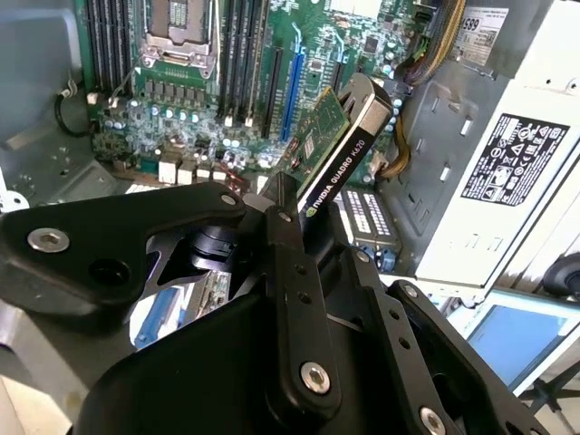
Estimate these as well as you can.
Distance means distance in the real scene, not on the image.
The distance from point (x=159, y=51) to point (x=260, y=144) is 5.2 in.
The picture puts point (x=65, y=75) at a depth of 13.2 in.
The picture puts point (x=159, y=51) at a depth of 13.4 in.
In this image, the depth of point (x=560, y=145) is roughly 9.7 in.
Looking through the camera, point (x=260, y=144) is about 15.5 in away.
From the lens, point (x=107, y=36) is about 13.1 in away.
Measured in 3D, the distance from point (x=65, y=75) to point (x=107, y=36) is 2.1 in.
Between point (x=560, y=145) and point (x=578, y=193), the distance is 10.9 in.
